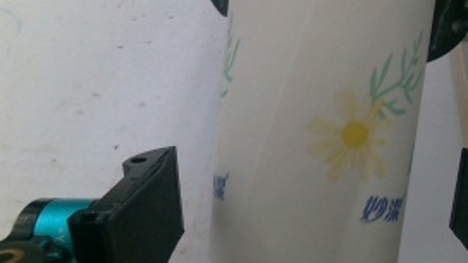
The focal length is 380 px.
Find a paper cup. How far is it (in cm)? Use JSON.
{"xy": [331, 16], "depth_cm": 7.8}
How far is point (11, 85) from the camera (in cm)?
24.3
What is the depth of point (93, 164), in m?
0.211
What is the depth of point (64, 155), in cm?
21.5
